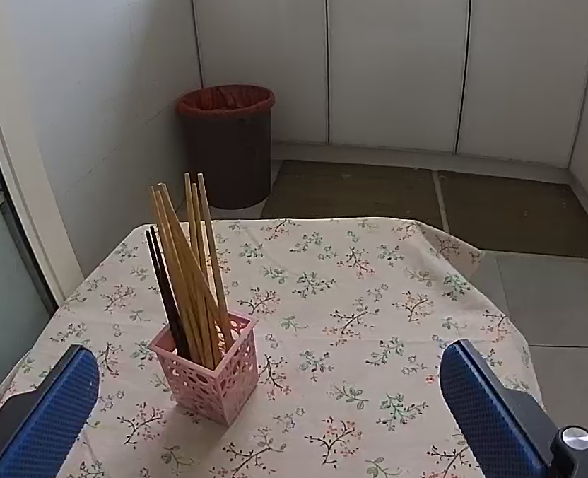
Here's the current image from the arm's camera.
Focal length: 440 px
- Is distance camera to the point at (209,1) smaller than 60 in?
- yes
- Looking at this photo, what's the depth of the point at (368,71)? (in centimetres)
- approximately 118.2 cm
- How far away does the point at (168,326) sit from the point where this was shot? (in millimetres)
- approximately 400 mm
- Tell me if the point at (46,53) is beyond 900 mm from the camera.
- no
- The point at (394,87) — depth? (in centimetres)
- approximately 119.7 cm
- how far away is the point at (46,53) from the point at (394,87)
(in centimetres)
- approximately 93.3 cm
